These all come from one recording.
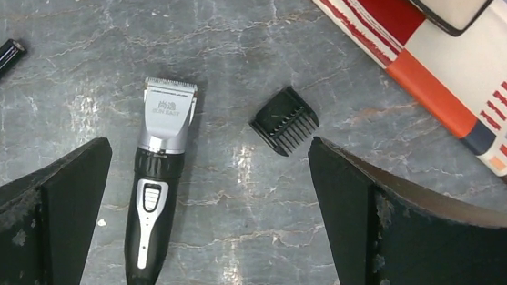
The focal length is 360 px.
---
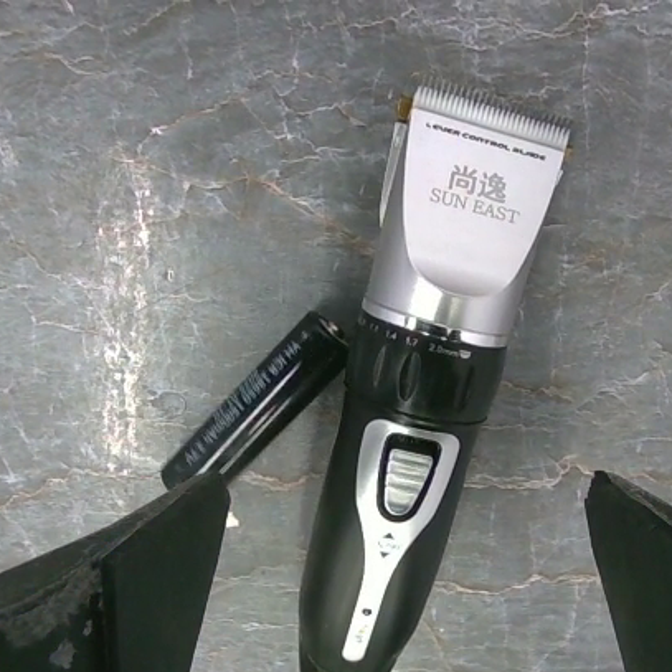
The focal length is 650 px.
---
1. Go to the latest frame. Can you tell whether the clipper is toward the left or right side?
right
